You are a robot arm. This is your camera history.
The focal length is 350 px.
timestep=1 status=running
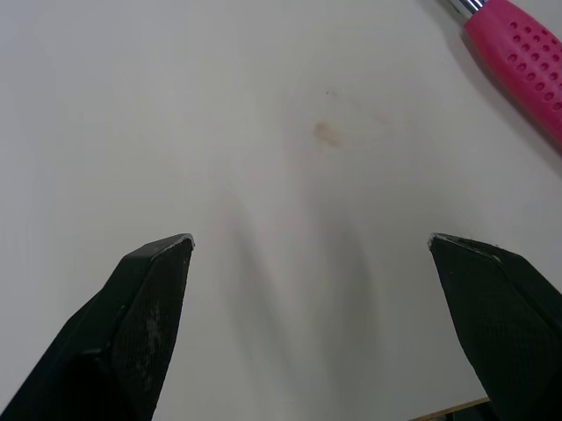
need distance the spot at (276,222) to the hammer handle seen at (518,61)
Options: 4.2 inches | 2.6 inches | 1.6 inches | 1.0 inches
4.2 inches
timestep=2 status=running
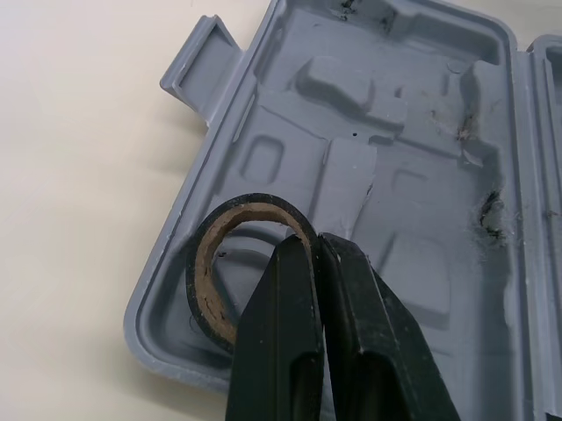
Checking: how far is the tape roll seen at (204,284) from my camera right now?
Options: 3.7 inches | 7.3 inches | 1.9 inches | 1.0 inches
3.7 inches
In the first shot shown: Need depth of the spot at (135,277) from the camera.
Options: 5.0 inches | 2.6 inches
2.6 inches
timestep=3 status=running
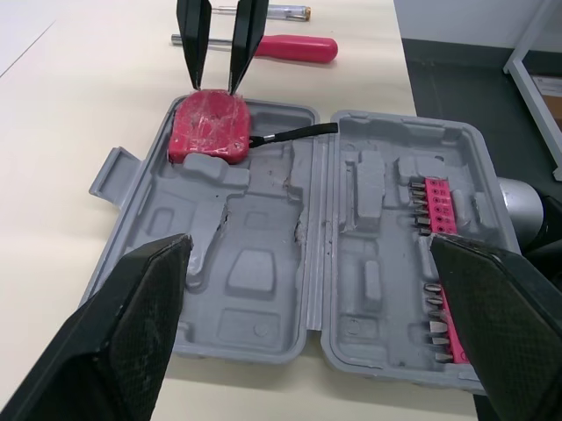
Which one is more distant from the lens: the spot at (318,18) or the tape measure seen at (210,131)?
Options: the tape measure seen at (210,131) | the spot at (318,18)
the spot at (318,18)
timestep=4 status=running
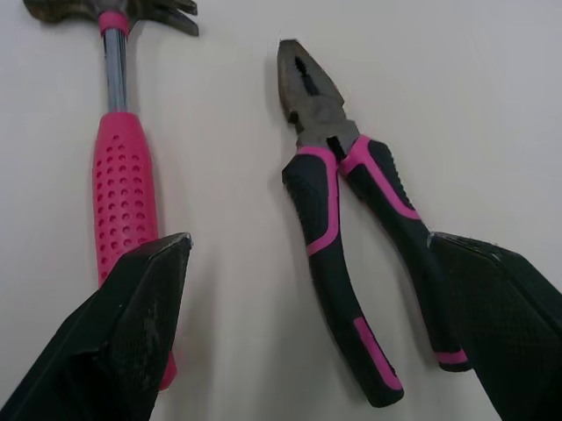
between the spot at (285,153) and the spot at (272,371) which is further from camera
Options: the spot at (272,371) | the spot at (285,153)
the spot at (285,153)
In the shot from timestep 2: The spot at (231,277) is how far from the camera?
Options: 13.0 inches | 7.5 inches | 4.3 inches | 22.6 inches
4.3 inches
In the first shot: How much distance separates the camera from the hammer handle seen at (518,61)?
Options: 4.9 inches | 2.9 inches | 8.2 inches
4.9 inches
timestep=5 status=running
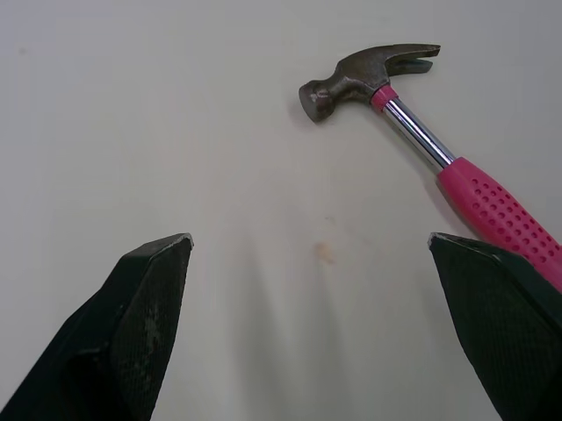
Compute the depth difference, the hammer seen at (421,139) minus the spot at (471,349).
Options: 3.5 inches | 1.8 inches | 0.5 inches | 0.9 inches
3.5 inches
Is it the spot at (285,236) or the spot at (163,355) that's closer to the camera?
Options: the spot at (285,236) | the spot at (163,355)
the spot at (163,355)
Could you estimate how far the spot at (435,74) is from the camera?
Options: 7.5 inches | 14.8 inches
7.5 inches
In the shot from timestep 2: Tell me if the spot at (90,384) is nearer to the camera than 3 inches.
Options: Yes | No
No
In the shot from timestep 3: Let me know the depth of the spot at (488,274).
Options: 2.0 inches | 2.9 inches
2.9 inches
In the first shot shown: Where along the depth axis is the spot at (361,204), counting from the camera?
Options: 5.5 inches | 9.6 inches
5.5 inches
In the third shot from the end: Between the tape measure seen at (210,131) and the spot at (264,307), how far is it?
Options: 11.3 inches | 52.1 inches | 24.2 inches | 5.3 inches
5.3 inches
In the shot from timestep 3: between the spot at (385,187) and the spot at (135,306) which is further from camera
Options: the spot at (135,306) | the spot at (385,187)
the spot at (385,187)
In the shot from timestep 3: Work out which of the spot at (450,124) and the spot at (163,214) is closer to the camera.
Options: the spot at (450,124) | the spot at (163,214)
the spot at (163,214)
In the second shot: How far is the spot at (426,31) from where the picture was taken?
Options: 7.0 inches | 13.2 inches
7.0 inches
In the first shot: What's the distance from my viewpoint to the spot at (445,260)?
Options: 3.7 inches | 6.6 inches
3.7 inches
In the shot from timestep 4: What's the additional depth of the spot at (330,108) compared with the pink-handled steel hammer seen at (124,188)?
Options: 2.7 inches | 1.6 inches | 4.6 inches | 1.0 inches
1.0 inches
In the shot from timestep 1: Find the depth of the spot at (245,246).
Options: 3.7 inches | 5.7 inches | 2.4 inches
5.7 inches
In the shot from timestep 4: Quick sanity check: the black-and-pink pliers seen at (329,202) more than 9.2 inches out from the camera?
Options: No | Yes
No
